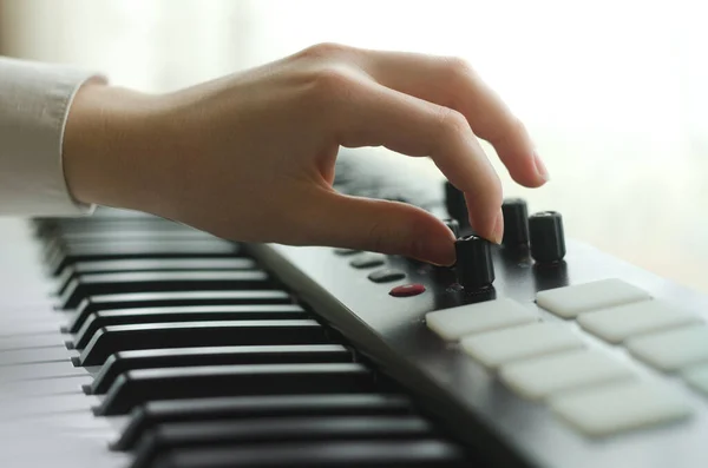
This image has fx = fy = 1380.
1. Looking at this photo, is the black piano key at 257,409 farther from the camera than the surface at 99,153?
no
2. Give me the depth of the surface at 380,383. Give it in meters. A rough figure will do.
0.40 m
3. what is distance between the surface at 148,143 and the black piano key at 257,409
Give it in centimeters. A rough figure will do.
13 cm
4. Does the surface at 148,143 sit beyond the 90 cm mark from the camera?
no
